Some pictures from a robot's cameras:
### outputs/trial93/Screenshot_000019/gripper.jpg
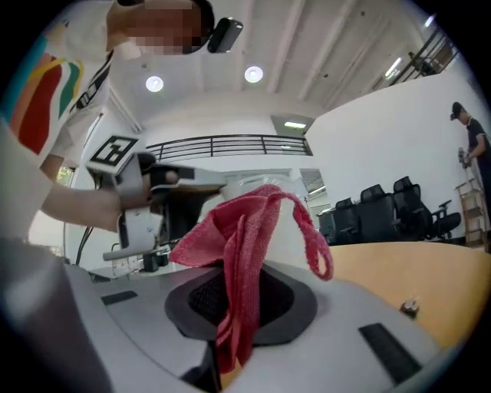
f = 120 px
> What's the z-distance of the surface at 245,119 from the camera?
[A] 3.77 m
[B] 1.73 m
A
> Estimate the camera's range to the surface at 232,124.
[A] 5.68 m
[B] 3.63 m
B
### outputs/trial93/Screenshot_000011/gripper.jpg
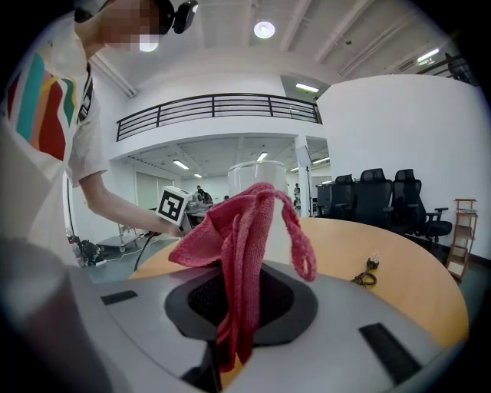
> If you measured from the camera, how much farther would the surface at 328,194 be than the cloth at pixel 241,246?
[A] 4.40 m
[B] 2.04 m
B
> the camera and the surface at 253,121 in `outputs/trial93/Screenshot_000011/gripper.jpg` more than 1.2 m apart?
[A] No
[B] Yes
B
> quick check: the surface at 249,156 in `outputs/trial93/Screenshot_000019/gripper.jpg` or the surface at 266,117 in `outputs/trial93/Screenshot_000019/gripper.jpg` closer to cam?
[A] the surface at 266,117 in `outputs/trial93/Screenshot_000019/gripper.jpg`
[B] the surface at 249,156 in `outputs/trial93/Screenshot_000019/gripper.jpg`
B
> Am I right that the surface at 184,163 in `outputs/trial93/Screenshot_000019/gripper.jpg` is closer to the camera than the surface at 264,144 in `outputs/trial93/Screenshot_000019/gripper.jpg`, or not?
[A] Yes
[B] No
A
